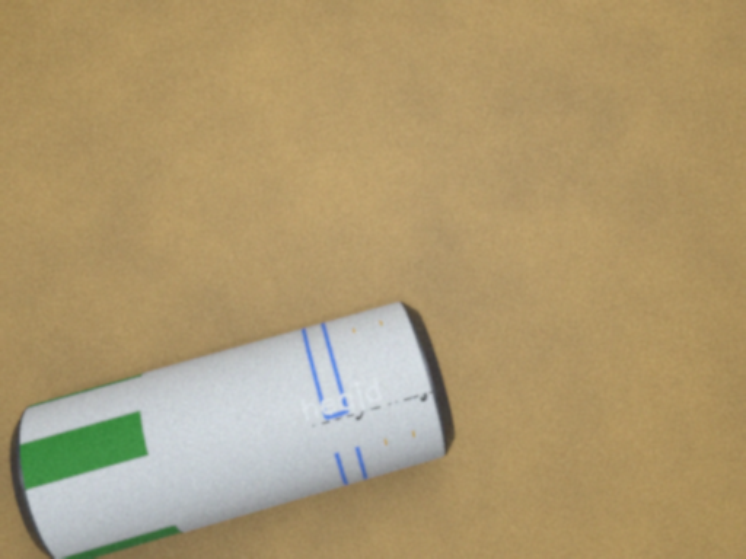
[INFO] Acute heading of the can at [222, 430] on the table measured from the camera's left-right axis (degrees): 16°
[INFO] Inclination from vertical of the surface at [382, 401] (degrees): 83°
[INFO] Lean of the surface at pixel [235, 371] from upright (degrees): 47°
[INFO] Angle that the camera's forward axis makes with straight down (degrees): 7°
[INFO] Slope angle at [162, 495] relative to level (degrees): 28°
